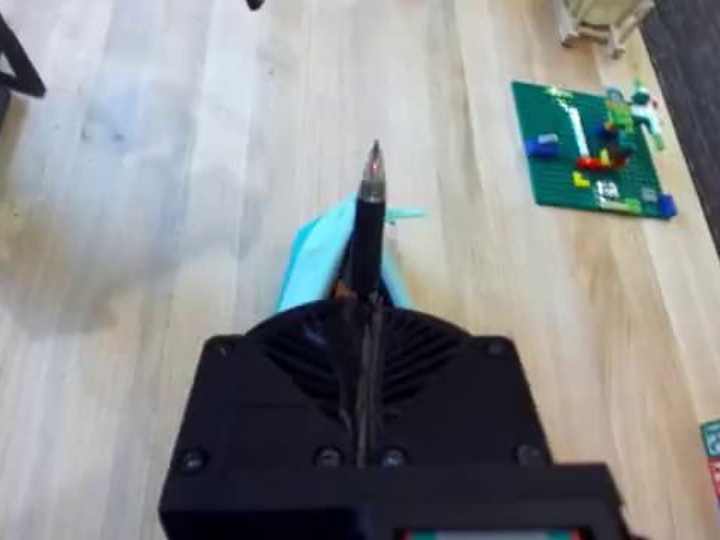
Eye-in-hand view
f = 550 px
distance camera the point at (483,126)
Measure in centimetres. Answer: Approx. 58.2 cm.
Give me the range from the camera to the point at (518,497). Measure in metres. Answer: Approx. 0.107 m.
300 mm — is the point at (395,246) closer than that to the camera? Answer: No.
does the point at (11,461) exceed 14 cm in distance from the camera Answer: Yes.
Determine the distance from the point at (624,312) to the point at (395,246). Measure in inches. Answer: Approx. 9.1 in.
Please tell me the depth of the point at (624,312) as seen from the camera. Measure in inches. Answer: Approx. 20.6 in.
